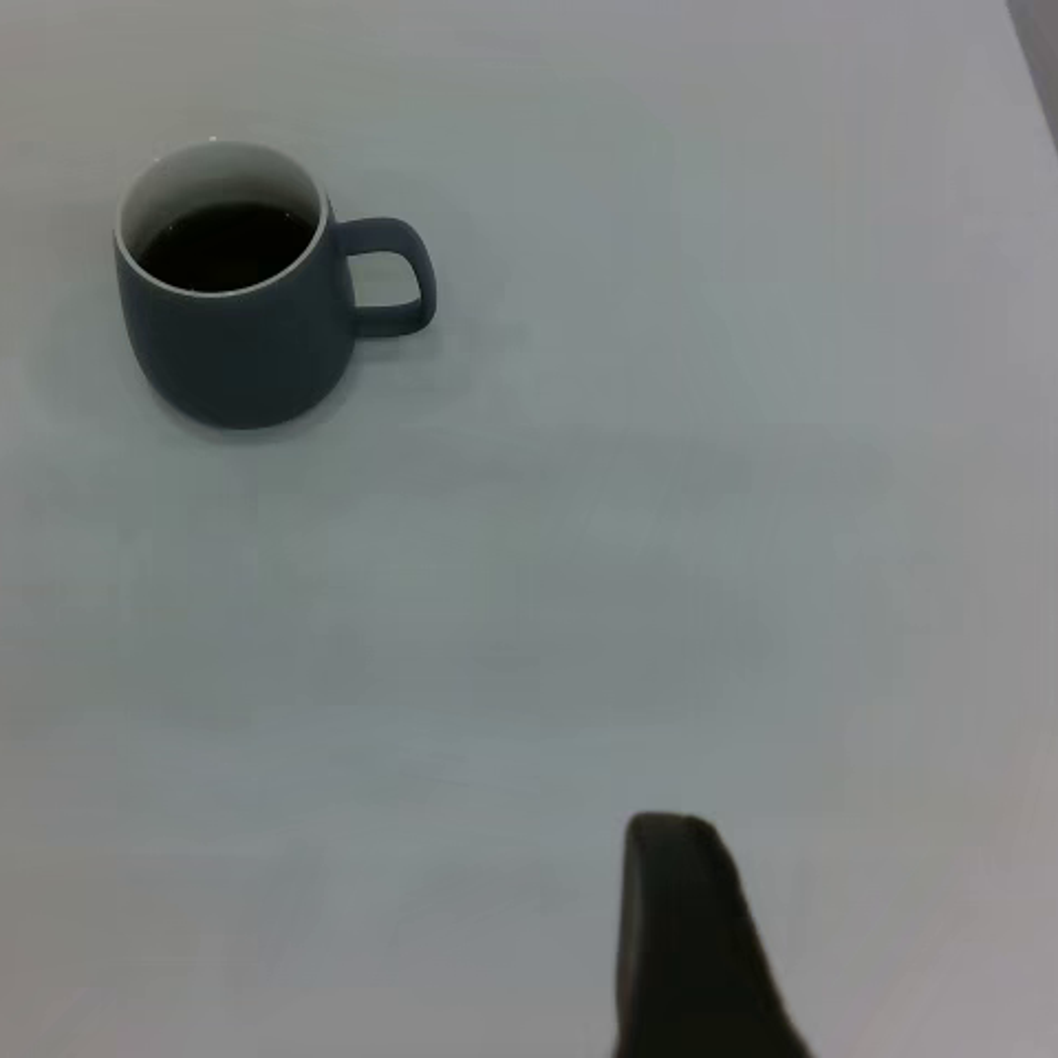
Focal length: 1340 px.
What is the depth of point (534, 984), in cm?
44.9
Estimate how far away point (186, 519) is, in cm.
53.5
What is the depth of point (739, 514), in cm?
53.7
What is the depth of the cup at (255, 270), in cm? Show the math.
Physical size ≈ 11.0 cm
Endpoints: (172, 154), (336, 381)
Size in pixels = √((336 - 172)² + (381 - 154)²) = 280 px
Depth = focal length · physical size / size in pixels = 1340 · 11.0 / 280 = 52.6 cm
